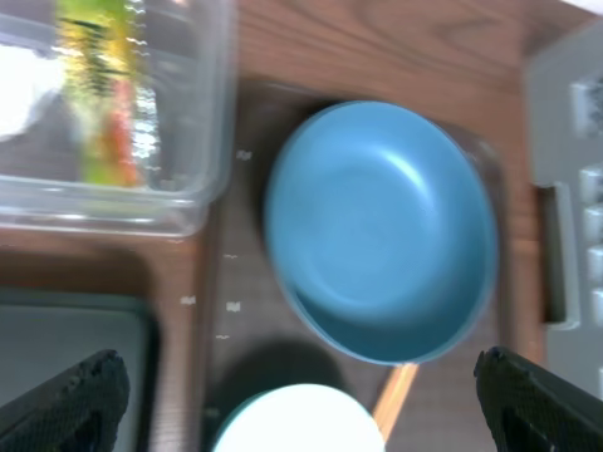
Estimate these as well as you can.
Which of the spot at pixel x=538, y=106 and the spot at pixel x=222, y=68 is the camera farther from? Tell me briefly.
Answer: The spot at pixel x=538, y=106 lies farther out.
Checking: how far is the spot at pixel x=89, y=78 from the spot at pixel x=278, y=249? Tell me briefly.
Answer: Estimated: 16.1 centimetres.
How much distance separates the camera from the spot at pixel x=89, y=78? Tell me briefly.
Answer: Its depth is about 23.0 centimetres.
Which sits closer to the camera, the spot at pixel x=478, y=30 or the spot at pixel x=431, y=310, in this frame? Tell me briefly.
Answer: The spot at pixel x=431, y=310, I think.
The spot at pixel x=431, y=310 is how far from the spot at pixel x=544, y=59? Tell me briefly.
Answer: approx 33.3 centimetres
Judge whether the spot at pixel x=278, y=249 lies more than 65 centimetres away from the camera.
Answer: no
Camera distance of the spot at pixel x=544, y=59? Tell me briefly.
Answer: Approximately 46.2 centimetres.
